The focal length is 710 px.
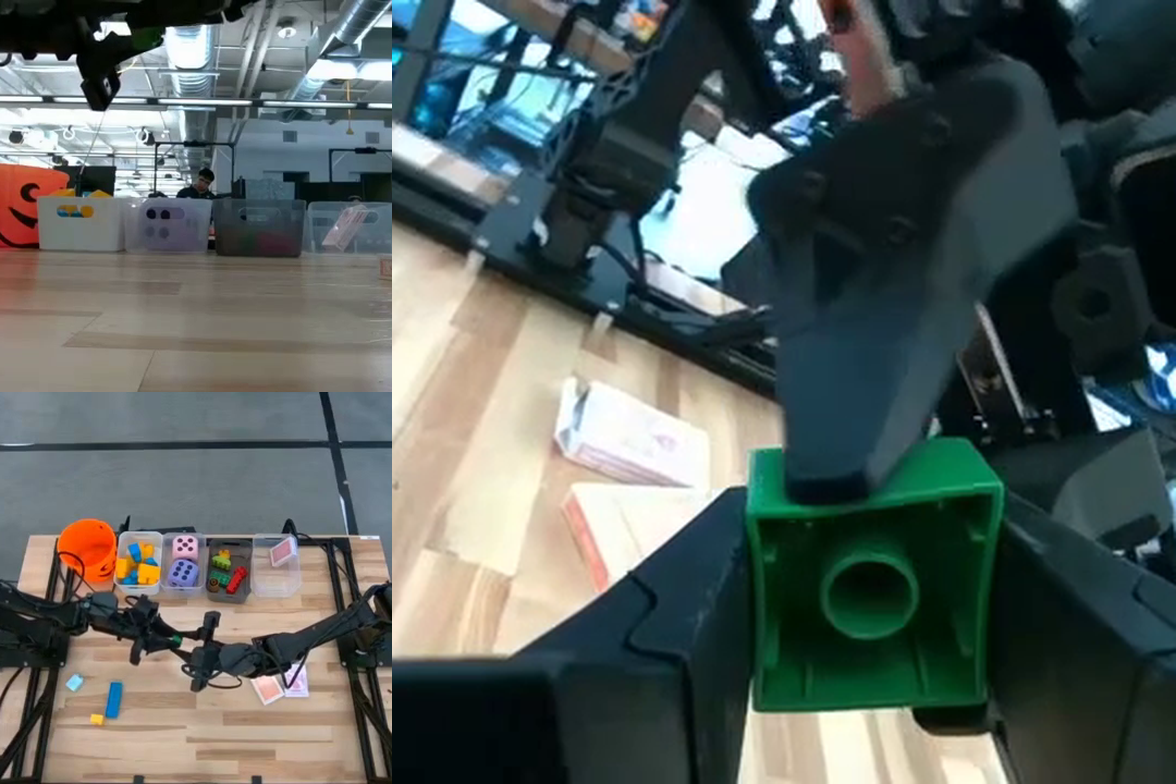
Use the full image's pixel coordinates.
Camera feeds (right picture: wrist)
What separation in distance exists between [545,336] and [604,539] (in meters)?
0.215

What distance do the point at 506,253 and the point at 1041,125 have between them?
51.7cm

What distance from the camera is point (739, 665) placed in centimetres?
8.1

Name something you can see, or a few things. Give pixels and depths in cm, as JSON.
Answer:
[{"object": "green block", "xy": [769, 586], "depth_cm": 9.3}]

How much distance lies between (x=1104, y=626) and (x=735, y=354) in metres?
0.597

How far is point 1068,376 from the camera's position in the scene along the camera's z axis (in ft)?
0.523

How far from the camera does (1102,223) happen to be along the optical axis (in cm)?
15.4

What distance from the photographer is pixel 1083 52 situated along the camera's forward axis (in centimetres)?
18.7

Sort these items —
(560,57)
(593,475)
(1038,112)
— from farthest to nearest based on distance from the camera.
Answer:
1. (560,57)
2. (593,475)
3. (1038,112)

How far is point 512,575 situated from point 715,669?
1.042 feet

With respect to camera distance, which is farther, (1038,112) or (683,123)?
(683,123)

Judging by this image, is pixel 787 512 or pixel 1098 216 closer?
pixel 787 512

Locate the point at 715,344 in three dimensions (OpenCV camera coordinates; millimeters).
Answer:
(-62, -42, 641)

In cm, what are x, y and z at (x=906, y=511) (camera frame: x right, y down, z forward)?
(1.7, 1.6, 9.5)

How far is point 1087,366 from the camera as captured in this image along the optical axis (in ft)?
0.529

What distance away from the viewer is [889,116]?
124 mm

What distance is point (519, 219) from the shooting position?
606 millimetres

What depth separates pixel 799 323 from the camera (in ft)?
0.384
